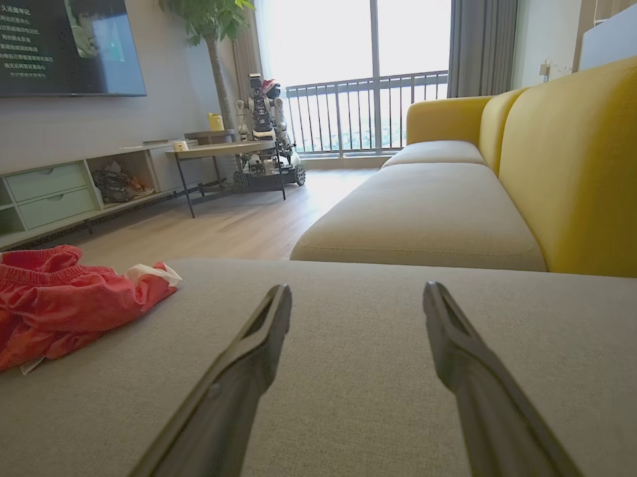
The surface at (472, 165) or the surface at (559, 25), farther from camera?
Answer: The surface at (559, 25)
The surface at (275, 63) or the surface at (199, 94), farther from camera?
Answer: The surface at (275, 63)
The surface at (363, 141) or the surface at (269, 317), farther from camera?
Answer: The surface at (363, 141)
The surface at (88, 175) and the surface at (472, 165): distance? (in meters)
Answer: 2.3 metres
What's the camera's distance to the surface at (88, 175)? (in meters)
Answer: 2.2 metres
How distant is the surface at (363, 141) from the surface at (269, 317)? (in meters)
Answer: 4.3 metres
